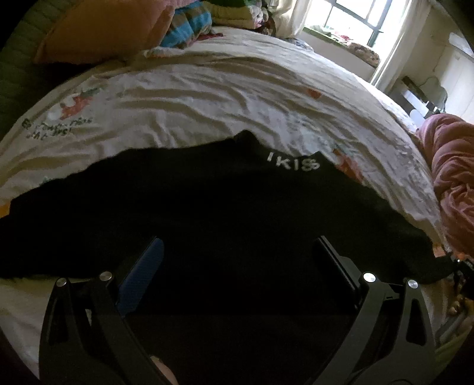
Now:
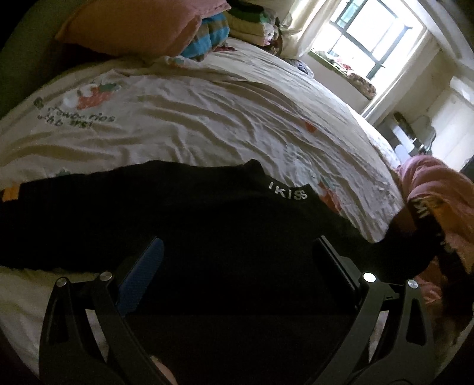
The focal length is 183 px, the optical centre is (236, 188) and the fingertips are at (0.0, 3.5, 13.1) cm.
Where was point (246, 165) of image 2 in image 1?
[237, 137]
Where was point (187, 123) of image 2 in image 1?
[167, 106]
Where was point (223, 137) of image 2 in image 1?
[210, 113]
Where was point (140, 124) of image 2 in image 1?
[116, 118]
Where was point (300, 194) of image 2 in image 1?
[310, 164]
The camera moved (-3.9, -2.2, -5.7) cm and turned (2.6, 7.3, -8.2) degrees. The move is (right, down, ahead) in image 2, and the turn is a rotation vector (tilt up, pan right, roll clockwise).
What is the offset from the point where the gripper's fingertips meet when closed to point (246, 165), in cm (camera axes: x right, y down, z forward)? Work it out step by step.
Match in image 1: (237, 137)
Lens distortion: small
Corrected for the turn = (237, 137) rotated by (-2.6, -7.3, 8.2) degrees = (220, 145)
Shift in x = 220 - 246 = -26 px
Pixels from centre = 220 - 236 = -16 px
Depth = (focal length * move right - pixels from centre * move ahead) / shift = (183 * (-3.9) - (-16) * (-5.7)) / (-26) = (-713.7 - 91.2) / (-26) = -804.9 / (-26) = 31.0 cm
Right of the camera = (x - centre x) * depth / focal length = (246 - 236) * 31.0 / 183 = 1.7 cm
Down from the camera = (y - centre y) * depth / focal length = (165 - 188) * 31.0 / 183 = -3.9 cm
From the fingertips = (right, down, depth) - fingertips = (1.7, -3.9, 31.0) - (0.0, 3.5, 13.1) = (1.7, -7.4, 17.9) cm
Would the fingertips close on that exact spot? no
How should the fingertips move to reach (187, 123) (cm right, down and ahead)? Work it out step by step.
Match in image 1: (167, 106)
Lens distortion: too large to triangulate
Estimated depth ≈ 32.3 cm
Right of the camera ≈ -9.4 cm
Down from the camera ≈ -12.5 cm
From the fingertips = (right, down, depth) - fingertips = (-9.4, -12.5, 32.3) - (0.0, 3.5, 13.1) = (-9.4, -16.0, 19.2) cm
Would the fingertips close on that exact spot? no
